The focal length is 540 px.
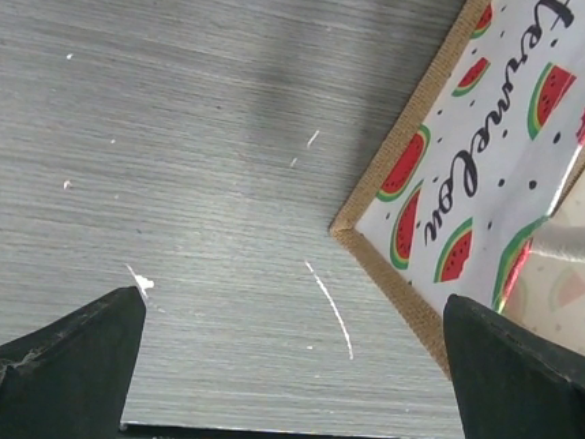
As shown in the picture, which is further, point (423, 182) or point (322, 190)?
point (322, 190)

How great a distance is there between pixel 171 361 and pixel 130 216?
9.7cm

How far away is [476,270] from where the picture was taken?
19.4cm

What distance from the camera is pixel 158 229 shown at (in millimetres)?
303

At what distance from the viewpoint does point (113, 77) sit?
0.900 feet

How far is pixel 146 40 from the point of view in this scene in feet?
0.893

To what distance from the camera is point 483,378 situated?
0.117 metres

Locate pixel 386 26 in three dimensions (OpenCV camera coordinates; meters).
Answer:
(0.051, -0.103, 0.291)

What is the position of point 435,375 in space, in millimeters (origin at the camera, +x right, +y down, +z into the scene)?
(100, 109, 369)

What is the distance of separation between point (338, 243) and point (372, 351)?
8.3cm

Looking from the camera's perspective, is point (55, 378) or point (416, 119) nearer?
point (55, 378)

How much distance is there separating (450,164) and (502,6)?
0.095m

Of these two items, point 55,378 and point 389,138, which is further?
point 389,138

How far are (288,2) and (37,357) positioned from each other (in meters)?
0.233

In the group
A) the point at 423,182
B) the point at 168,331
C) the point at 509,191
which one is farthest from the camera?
the point at 168,331

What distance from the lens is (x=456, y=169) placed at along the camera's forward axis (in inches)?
9.35

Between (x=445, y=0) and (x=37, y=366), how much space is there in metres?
0.277

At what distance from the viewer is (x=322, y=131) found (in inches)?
11.89

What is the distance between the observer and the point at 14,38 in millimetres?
261

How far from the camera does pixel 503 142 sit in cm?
20.8

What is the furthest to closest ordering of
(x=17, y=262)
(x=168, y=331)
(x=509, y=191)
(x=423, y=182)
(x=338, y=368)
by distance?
(x=338, y=368)
(x=168, y=331)
(x=17, y=262)
(x=423, y=182)
(x=509, y=191)

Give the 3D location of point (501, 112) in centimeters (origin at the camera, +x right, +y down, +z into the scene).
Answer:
(8.6, -4.4, 22.0)

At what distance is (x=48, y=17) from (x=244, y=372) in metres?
0.229
